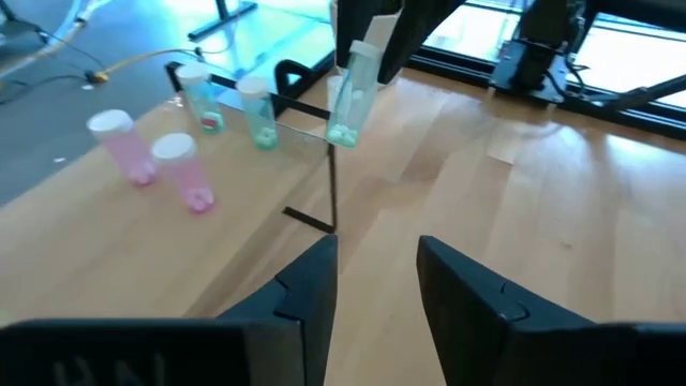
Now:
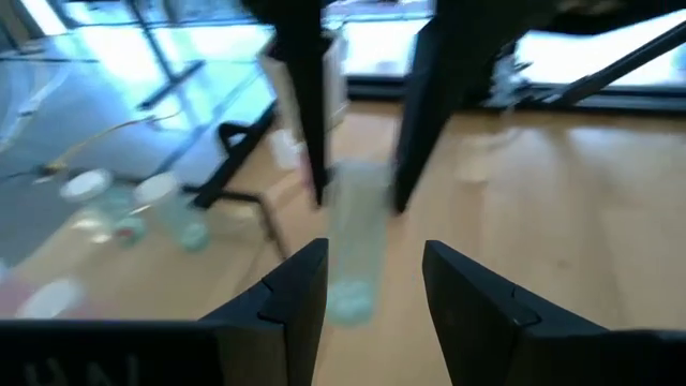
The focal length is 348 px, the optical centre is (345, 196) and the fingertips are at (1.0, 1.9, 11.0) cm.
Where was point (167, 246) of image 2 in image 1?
[240, 141]
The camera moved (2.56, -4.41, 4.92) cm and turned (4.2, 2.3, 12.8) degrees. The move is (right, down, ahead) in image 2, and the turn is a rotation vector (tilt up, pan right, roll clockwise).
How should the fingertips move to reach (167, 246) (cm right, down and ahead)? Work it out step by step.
Same point in image 1: (240, 141)
Lens distortion: small
Without the rotation = (240, 141) rotated by (-4.2, -2.3, -12.8) degrees = (219, 192)
Parallax in y = 192 - 246 = -54 px
Pixels from centre = 192 - 196 = -4 px
Depth = (focal length × move down - pixels from centre × move ahead) / parallax = (348 × (-4.41) - (-4) × 4.92) / (-54) = (-1534.68 - (-19.68)) / (-54) = -1515 / (-54) = 28.1 cm
Right of the camera ≈ -14.6 cm
Down from the camera ≈ 4.0 cm
From the fingertips = (right, down, depth) - fingertips = (-14.6, 4.0, 28.1) - (1.0, 1.9, 11.0) = (-15.6, 2.1, 17.1) cm
If I closed now, would that point be between the fingertips? no
